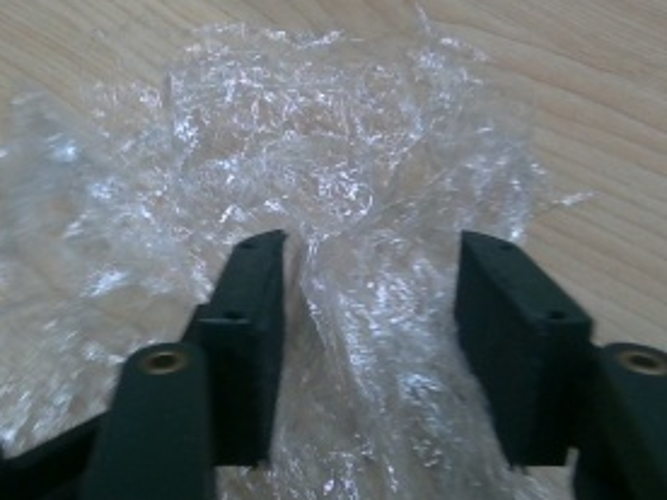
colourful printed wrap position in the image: not found
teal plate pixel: teal plate not found
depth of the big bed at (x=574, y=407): not visible
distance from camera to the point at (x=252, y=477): 0.085 m
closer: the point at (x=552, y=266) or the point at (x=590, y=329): the point at (x=590, y=329)
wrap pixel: (x=300, y=170)
